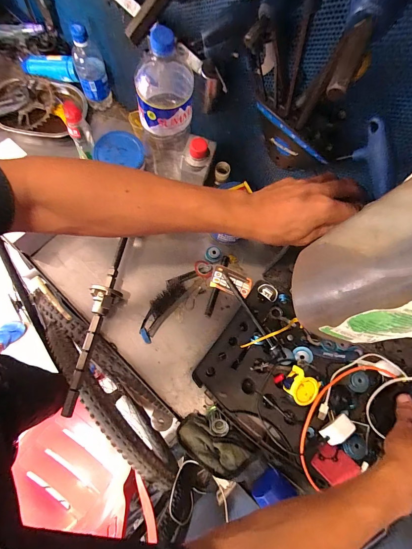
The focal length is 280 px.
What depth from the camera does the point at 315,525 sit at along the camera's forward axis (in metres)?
0.293

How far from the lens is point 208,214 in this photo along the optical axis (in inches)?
12.58

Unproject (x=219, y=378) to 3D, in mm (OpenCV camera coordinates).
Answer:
(23, 192, 497)

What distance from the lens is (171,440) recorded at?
119.4 cm

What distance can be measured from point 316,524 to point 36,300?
81.7 centimetres

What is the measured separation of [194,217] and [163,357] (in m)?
0.334

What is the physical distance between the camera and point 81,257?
0.580 m

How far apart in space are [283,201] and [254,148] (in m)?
0.245

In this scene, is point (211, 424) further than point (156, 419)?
No

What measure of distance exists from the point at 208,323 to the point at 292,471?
0.295m

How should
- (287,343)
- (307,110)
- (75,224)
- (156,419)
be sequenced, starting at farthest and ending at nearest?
(156,419)
(287,343)
(307,110)
(75,224)

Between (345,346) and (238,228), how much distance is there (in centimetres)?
35.7

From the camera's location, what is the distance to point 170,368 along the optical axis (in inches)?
21.32

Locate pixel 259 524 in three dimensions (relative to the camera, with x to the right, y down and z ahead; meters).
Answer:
(0.059, 0.282, 0.297)

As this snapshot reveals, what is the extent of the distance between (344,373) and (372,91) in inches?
16.97

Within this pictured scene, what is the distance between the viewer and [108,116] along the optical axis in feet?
2.283

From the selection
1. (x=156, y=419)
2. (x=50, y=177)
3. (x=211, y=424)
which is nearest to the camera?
(x=50, y=177)

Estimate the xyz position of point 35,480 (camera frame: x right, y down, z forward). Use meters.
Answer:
(-0.512, 0.620, 0.758)

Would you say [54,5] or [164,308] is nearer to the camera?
[164,308]

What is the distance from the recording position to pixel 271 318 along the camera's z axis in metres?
0.556

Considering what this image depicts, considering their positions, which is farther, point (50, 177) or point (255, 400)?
point (255, 400)

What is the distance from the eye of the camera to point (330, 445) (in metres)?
0.470

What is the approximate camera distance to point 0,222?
0.814 ft
